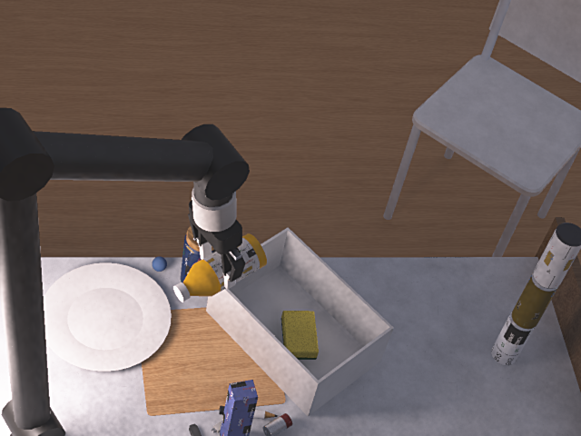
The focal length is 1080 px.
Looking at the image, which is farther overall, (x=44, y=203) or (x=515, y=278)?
(x=44, y=203)

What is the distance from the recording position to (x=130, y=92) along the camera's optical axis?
12.251 feet

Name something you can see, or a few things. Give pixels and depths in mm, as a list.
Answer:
- plate (105, 316): 2108 mm
- sponge (300, 333): 2116 mm

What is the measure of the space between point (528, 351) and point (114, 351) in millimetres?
835

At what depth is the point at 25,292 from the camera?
148.5 centimetres

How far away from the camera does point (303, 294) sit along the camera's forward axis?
2211 mm

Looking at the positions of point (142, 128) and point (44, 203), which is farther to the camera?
point (142, 128)

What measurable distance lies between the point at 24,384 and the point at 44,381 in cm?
3.6

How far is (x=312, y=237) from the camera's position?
343.9 cm

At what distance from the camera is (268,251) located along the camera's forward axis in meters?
2.16

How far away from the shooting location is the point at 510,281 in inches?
91.29

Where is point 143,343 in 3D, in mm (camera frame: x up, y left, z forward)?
(-241, 281, 2073)

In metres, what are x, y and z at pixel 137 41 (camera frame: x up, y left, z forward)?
(0.637, 0.552, 3.903)

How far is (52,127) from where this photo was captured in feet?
11.74

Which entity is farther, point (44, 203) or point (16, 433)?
point (44, 203)

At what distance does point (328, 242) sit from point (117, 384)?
4.921 feet

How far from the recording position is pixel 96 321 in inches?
82.60

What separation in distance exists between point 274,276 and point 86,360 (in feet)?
1.41
